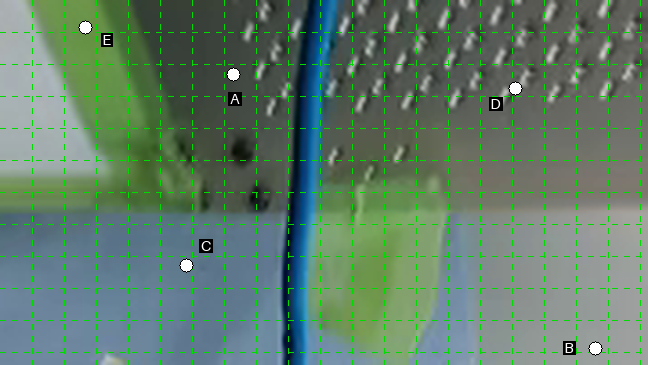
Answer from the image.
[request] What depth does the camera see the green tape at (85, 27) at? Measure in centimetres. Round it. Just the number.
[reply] 45
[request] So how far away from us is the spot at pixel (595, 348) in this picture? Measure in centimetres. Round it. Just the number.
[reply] 70
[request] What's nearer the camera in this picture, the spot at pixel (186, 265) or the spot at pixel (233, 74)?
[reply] spot at pixel (233, 74)
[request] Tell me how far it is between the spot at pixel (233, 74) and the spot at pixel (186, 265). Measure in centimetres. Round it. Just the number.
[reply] 23
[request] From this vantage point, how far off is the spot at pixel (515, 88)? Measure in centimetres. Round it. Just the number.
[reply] 45
